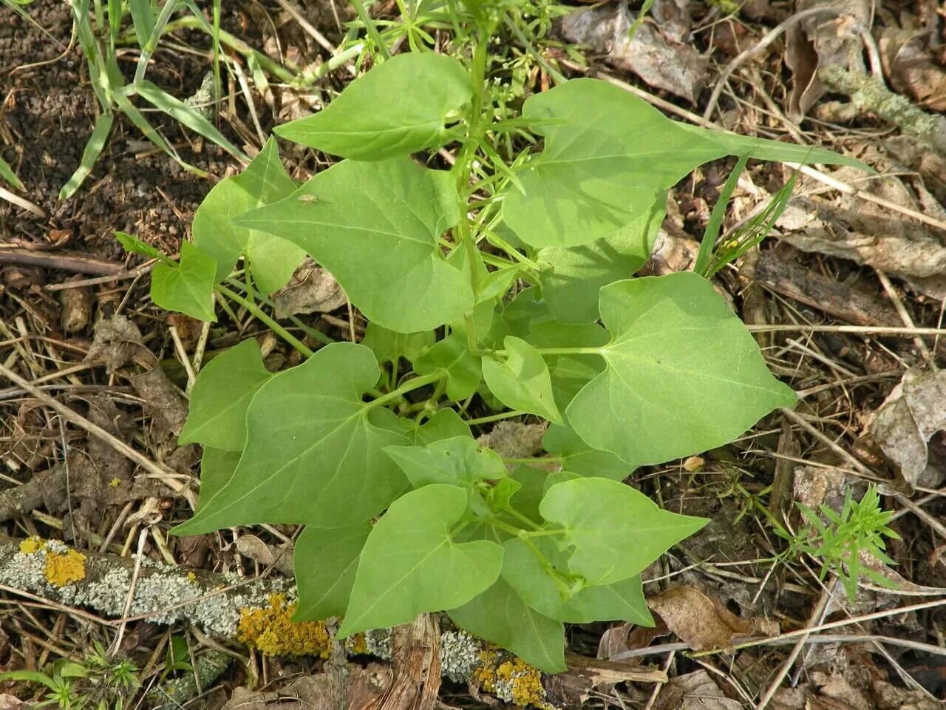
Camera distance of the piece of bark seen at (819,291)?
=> It's about 32.0 cm away.
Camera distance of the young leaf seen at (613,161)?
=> It's about 22.7 cm away.
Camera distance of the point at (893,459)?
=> It's about 30.6 cm away.
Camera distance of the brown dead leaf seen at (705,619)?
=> It's about 29.3 cm away.
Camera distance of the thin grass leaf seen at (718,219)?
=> It's about 28.1 cm away.
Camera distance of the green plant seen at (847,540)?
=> It's about 28.0 cm away.
